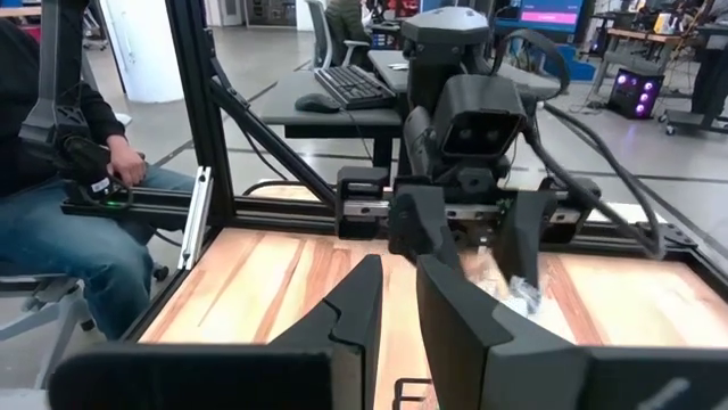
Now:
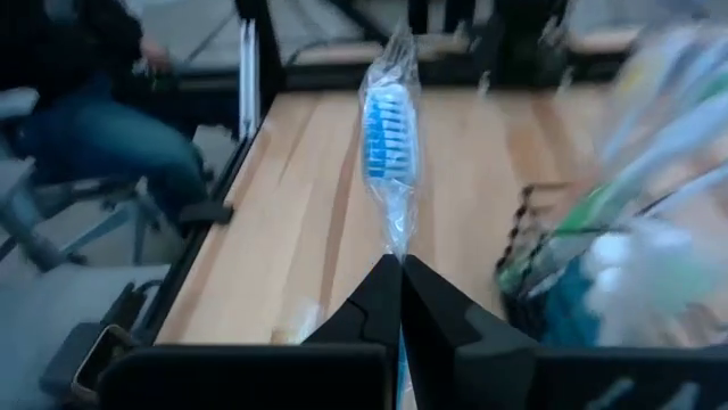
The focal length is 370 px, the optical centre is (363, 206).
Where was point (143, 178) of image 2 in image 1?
[82, 280]
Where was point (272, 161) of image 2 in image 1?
[201, 297]
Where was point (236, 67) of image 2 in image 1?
[188, 198]
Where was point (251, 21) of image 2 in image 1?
[207, 168]
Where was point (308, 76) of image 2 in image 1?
[257, 212]
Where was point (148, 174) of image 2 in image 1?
[88, 276]
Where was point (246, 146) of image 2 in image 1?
[182, 275]
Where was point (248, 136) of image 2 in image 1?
[185, 267]
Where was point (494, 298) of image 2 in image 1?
out of view
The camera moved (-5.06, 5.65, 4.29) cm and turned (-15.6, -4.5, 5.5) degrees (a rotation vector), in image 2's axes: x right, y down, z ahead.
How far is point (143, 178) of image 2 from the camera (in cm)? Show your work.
Same point in image 1: (82, 280)
Lens distortion: small
With the camera's turn undone = (82, 280) rotated by (15.6, 4.5, -5.5) degrees = (134, 200)
Shift in y = 200 - 178 = 22 px
Pixels from centre = 200 - 206 = -6 px
Depth = (focal length · move down - pixels from centre · move ahead) / shift = (370 · 5.65 - (-6) · 4.29) / 22 = (2090.5 - (-25.74)) / 22 = 2116.24 / 22 = 96.2 cm
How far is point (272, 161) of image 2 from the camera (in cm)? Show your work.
Same point in image 1: (201, 297)
Lens distortion: small
With the camera's turn undone = (201, 297) rotated by (15.6, 4.5, -5.5) degrees = (243, 206)
Shift in y = 206 - 161 = 45 px
Pixels from centre = 206 - 206 = 0 px
Depth = (focal length · move down - pixels from centre · move ahead) / shift = (370 · 5.65 - 0 · 4.29) / 45 = (2090.5 - 0) / 45 = 2090.5 / 45 = 46.5 cm
